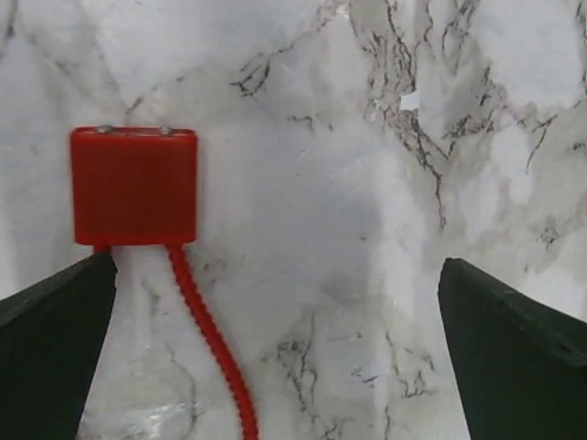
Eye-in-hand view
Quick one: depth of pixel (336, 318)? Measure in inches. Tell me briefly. Pixel (336, 318) has a depth from the camera of 7.2in.
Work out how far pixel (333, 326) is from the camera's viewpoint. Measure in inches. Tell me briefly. In this image, the depth of pixel (333, 326) is roughly 7.3in.
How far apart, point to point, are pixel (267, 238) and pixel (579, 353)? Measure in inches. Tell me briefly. The Euclidean distance from pixel (267, 238) to pixel (579, 353) measures 4.2in.
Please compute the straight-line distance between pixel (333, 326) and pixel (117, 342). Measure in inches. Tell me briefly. A string stretched from pixel (333, 326) to pixel (117, 342) would measure 2.8in.
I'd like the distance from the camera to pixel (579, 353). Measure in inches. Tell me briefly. The range from the camera to pixel (579, 353) is 3.3in.
